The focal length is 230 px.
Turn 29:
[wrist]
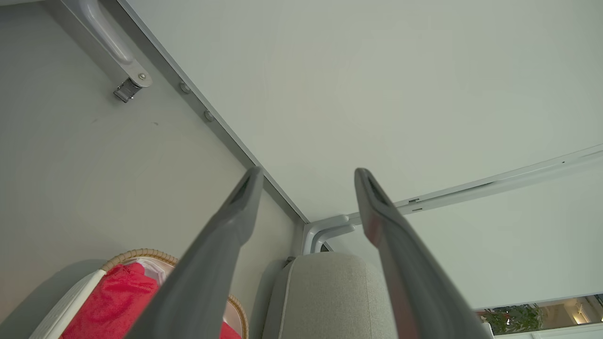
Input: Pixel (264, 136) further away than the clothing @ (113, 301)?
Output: Yes
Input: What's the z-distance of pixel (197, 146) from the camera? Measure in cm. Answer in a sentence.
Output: It's 66.5 cm away.
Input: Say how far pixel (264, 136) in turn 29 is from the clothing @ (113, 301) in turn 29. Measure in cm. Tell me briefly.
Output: Roughly 50.8 cm.
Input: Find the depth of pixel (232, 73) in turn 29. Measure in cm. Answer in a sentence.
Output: That's 58.4 cm.
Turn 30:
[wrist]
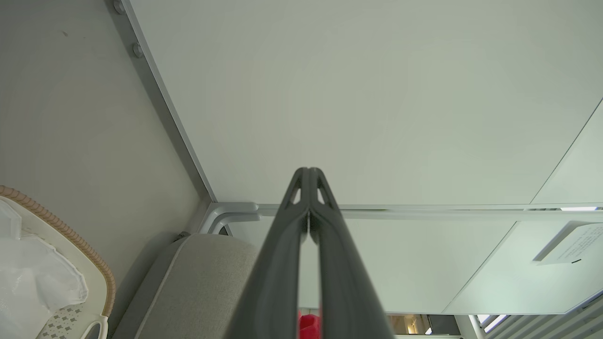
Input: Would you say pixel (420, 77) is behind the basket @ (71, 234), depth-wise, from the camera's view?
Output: Yes
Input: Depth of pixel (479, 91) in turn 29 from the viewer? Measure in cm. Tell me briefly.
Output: 53.4 cm, roughly.
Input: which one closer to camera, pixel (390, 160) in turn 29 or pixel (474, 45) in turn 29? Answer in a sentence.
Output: Pretty sure it's pixel (474, 45) in turn 29.
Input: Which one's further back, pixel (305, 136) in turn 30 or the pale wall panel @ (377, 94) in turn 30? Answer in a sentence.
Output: Pixel (305, 136) in turn 30 is more distant.
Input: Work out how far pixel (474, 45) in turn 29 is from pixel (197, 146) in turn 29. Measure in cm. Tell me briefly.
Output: Straight line: 72.6 cm.
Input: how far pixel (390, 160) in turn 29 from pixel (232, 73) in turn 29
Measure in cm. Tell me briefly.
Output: Around 50.9 cm, point to point.
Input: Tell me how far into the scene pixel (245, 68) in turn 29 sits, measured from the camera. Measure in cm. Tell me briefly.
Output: Approximately 57.3 cm.
